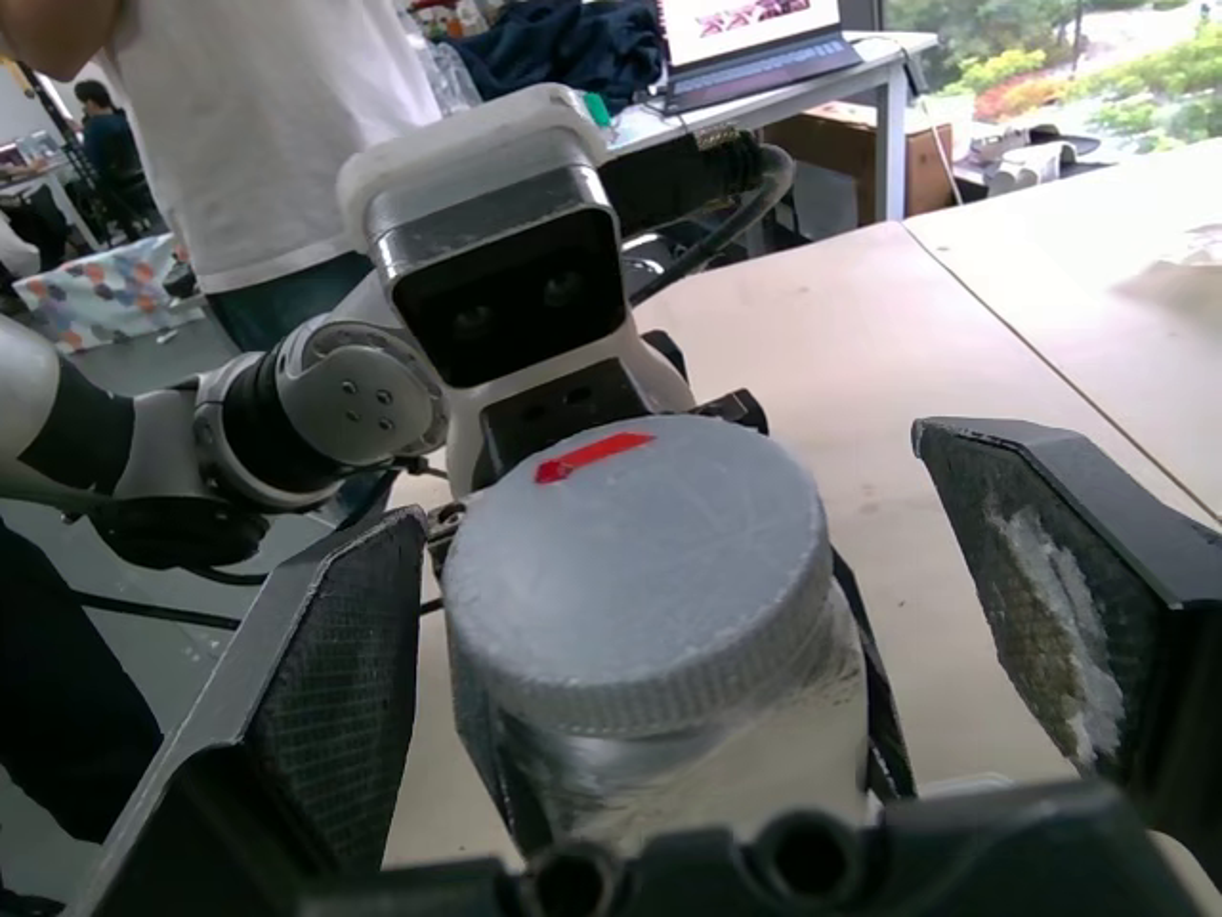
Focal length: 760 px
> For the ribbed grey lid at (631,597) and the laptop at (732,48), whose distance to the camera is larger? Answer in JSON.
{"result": "laptop"}
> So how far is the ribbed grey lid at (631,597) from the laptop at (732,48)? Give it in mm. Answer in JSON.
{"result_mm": 1443}
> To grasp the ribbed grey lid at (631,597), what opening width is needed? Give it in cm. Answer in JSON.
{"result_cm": 4.3}
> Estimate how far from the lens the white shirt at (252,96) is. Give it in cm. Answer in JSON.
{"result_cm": 89.5}
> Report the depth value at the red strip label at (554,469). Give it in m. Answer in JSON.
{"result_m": 0.103}
